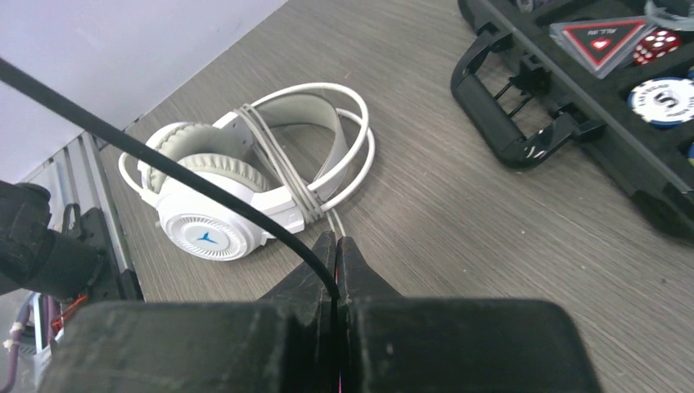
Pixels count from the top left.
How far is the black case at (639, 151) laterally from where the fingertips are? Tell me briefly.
Approximately 189 millimetres right.

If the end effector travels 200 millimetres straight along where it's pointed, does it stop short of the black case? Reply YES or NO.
NO

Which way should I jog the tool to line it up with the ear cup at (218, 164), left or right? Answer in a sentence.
That's left.

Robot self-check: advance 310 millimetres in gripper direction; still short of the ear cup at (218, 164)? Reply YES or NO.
NO

